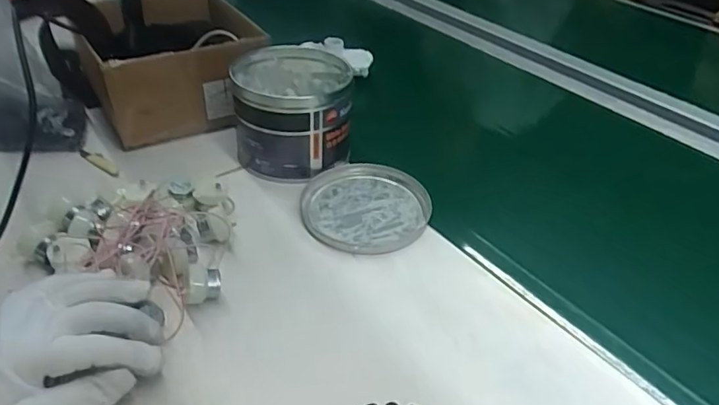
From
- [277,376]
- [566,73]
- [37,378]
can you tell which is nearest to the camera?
[37,378]

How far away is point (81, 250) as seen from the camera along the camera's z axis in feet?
1.400

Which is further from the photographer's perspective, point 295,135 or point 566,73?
point 566,73

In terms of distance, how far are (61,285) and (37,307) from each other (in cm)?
2.4

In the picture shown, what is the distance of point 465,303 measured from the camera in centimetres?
44.4

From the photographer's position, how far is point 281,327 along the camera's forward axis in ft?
1.411

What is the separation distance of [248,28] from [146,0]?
0.155m

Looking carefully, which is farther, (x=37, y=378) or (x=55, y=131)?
(x=55, y=131)

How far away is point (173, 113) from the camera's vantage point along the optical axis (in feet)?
1.948

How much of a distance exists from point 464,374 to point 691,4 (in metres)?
1.148

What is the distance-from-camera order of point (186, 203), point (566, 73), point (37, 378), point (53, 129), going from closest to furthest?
1. point (37, 378)
2. point (186, 203)
3. point (53, 129)
4. point (566, 73)

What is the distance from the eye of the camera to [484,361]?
0.405m

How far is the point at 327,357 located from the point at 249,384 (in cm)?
6.0

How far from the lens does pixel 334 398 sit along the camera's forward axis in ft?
1.218

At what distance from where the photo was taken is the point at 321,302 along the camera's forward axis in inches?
17.60

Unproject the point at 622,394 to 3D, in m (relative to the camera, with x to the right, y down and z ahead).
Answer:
(0.199, 0.144, 0.394)

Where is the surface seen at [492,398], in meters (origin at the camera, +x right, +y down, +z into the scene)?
(0.096, 0.142, 0.379)

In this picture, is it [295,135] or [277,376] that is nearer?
[277,376]

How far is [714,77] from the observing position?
1.130 metres

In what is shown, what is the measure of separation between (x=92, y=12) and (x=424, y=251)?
482 mm

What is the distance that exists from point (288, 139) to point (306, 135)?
0.066ft

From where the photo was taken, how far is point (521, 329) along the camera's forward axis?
0.432 m

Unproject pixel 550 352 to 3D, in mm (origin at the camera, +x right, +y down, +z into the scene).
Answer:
(153, 120, 418)
